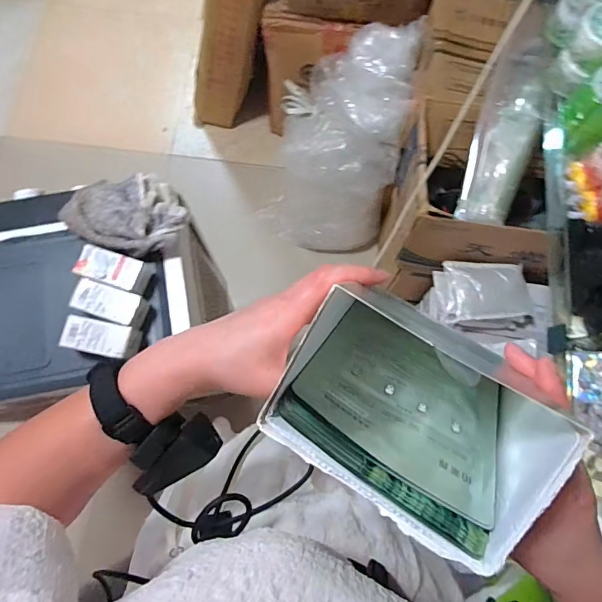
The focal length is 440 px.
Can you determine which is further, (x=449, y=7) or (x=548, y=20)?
(x=449, y=7)

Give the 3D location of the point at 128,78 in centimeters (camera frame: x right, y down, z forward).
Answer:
(-61.9, -79.6, 158.2)

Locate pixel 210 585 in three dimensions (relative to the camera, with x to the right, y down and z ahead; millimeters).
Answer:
(-45, 141, 219)

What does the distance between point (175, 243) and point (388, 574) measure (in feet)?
1.441

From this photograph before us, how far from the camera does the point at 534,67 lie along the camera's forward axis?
3.403ft

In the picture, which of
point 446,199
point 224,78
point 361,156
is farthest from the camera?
point 224,78

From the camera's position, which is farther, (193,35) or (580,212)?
(193,35)

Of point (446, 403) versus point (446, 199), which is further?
point (446, 199)

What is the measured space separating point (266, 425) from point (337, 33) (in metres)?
1.202

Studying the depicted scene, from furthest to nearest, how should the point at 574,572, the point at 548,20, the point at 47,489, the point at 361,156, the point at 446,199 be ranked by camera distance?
the point at 361,156, the point at 446,199, the point at 548,20, the point at 47,489, the point at 574,572

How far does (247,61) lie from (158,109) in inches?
17.86

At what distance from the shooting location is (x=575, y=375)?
64.1 cm

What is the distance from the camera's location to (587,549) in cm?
26.0

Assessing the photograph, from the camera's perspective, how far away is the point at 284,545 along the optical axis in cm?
24.9

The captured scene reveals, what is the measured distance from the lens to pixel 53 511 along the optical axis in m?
0.309

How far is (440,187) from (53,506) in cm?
100.7

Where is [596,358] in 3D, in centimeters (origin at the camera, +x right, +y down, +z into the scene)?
(42.9, 8.4, 64.0)

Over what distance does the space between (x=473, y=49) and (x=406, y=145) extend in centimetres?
24.6

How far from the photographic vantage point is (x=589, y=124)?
730 millimetres

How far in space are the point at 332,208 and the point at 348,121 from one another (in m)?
0.235

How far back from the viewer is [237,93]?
4.710 feet

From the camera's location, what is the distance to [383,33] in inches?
41.54

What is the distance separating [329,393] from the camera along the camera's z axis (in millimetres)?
255
